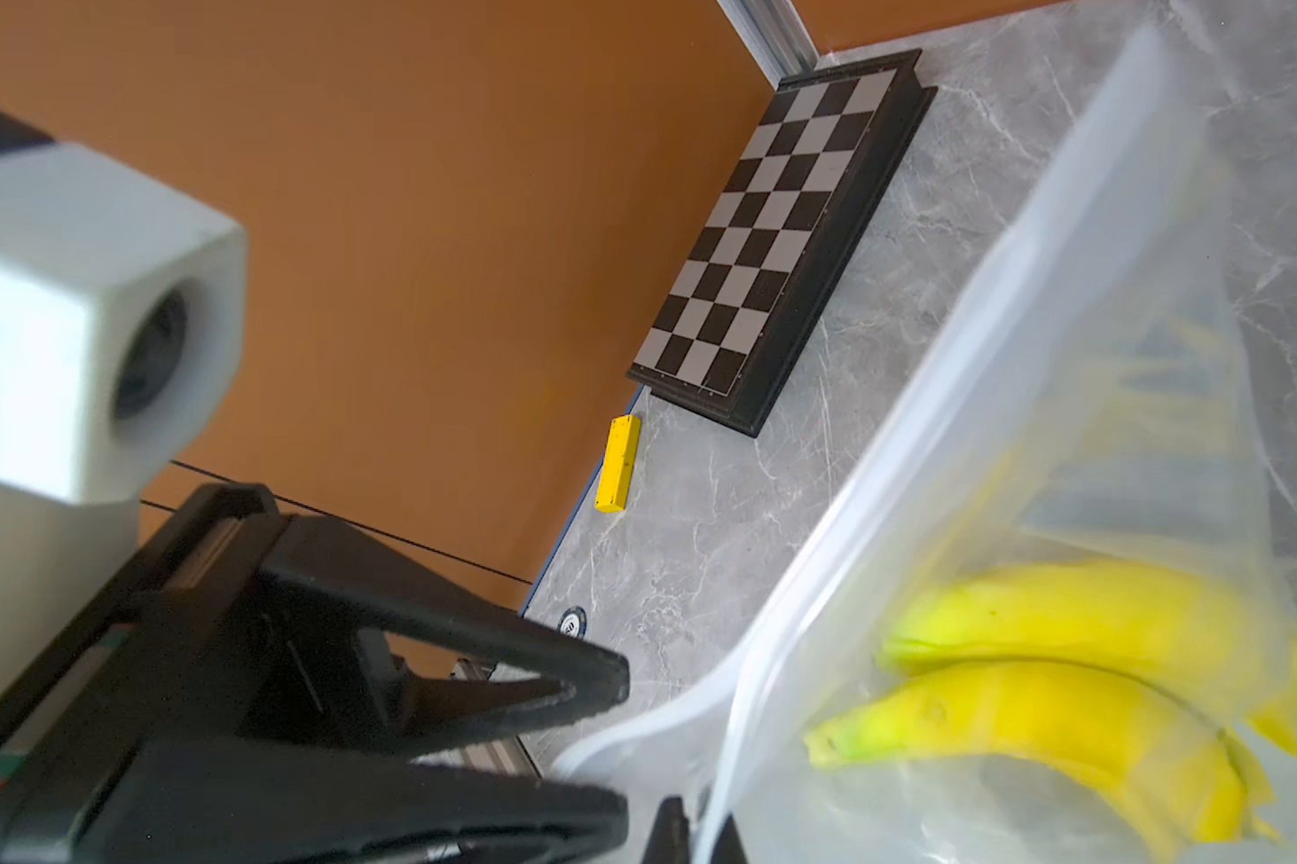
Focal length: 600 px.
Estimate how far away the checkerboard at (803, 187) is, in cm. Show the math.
Physical span ≈ 31.7 cm
Edges: (689, 407), (869, 61)
Apparent span = √((869 - 689)² + (407 - 61)²) = 390 px
Depth = focal length × physical span / apparent span = 600 × 31.7 / 390 = 48.8 cm
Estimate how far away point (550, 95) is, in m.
0.542
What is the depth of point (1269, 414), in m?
0.285
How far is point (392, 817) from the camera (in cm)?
9.6
